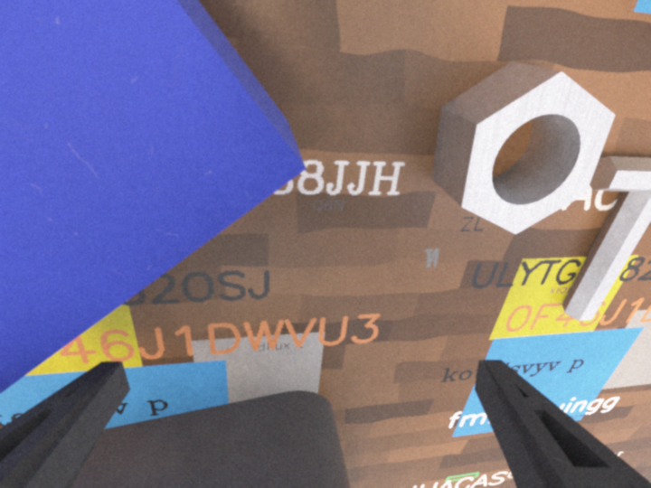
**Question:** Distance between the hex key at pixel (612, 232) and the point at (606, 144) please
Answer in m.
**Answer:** 0.028 m

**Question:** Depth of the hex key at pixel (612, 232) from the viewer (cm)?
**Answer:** 11.6 cm

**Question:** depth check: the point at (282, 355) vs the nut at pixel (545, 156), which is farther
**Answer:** the point at (282, 355)

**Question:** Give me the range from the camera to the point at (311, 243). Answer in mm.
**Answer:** 105 mm

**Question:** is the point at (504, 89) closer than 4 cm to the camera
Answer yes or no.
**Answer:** no

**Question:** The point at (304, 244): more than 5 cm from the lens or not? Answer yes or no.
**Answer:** yes

